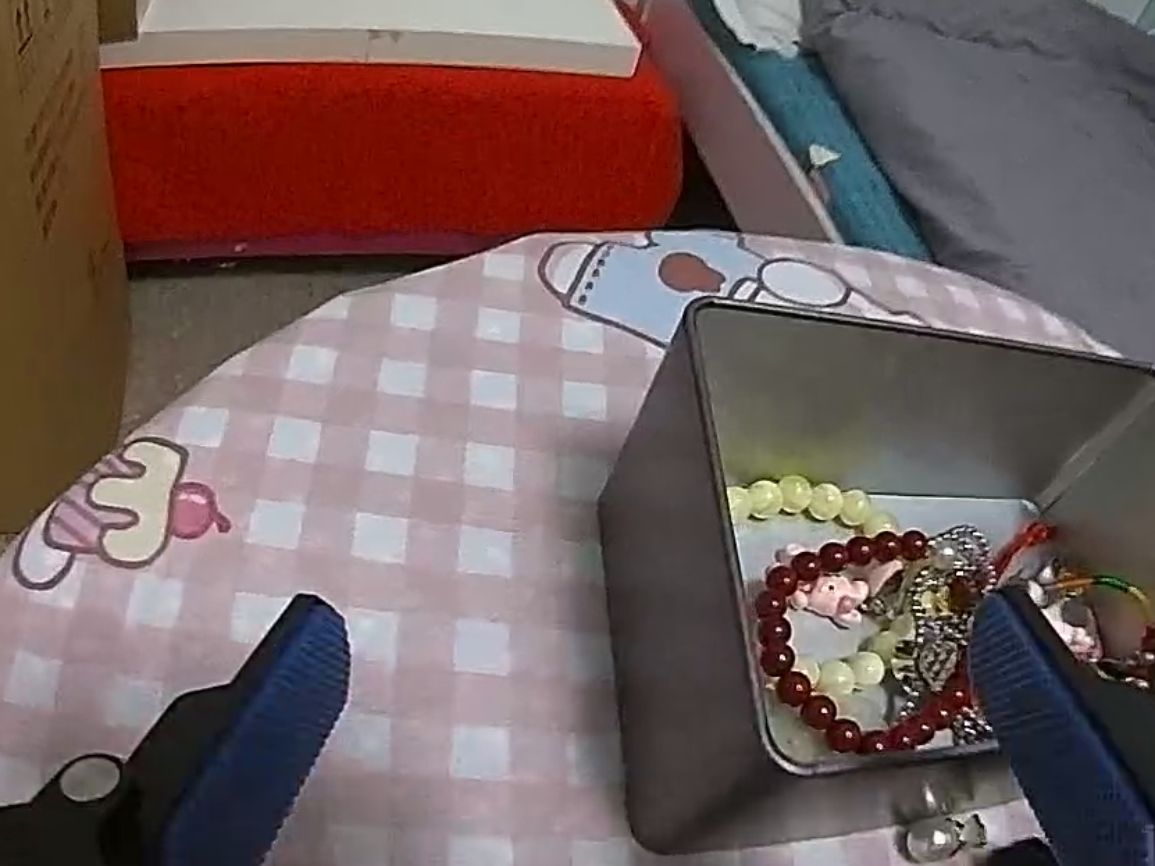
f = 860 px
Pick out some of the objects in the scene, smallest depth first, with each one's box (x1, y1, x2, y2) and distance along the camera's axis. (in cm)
- red bead bracelet: [753, 530, 973, 755], 18.0 cm
- red cushioned bench: [103, 53, 682, 260], 94.8 cm

